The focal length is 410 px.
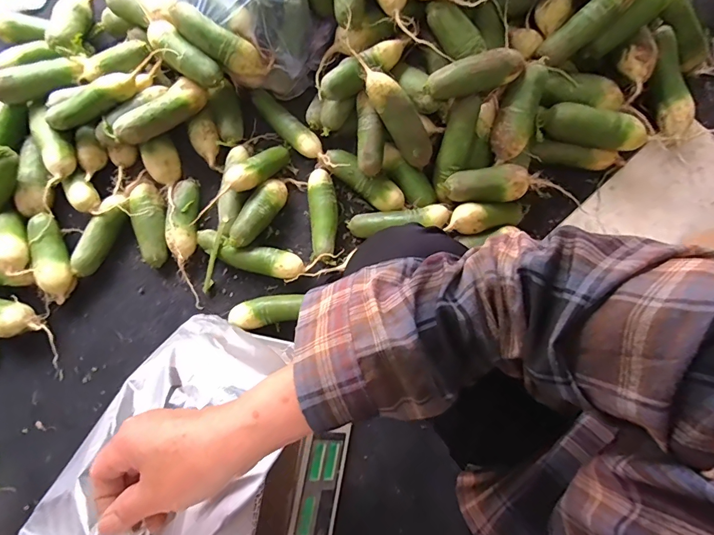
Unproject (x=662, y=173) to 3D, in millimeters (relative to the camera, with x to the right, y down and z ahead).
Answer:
(596, -184, 846)

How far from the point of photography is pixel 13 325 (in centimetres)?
69.2

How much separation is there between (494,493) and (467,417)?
0.068 m

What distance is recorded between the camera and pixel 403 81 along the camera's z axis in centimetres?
73.9

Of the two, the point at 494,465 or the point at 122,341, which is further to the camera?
the point at 122,341

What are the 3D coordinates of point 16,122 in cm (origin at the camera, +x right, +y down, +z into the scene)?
(-66.4, -28.3, 74.3)

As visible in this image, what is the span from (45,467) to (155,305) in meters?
0.332

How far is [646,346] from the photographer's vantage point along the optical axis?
190mm

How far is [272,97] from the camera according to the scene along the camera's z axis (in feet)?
2.706

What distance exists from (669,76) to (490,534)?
892 mm

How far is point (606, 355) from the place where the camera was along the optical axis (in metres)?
0.205

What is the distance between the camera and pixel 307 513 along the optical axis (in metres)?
0.628

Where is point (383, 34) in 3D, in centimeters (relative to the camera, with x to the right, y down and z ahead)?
(4.5, -41.9, 73.6)

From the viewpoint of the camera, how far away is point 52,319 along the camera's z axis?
0.740m

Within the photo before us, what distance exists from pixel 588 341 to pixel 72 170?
0.865 m

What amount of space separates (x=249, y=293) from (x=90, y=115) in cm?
44.8

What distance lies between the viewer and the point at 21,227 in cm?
72.9

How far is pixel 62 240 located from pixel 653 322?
2.966 ft

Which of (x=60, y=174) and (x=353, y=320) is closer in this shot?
(x=353, y=320)

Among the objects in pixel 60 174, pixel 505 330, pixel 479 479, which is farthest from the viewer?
pixel 60 174

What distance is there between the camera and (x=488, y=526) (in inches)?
14.12

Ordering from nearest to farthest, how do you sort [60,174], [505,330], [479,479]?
1. [505,330]
2. [479,479]
3. [60,174]
